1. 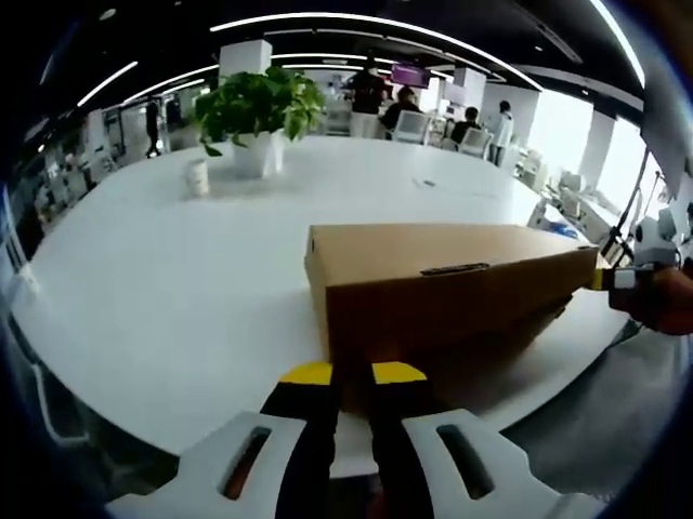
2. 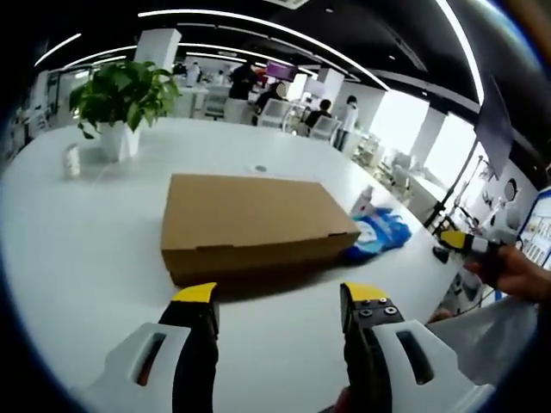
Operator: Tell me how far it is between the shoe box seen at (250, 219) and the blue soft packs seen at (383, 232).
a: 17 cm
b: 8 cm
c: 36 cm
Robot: c
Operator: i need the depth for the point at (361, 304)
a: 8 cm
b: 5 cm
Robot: a
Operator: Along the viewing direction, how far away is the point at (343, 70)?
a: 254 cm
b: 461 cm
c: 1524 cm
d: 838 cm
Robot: b
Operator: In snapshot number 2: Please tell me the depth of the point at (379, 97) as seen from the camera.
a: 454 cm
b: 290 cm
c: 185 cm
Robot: a
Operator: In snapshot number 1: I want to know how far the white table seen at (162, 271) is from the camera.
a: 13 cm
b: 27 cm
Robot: b
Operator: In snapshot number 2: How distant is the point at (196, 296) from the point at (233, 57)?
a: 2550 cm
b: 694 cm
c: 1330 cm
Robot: b
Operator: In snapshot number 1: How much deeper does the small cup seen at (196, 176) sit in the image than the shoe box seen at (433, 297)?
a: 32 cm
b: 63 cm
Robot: a
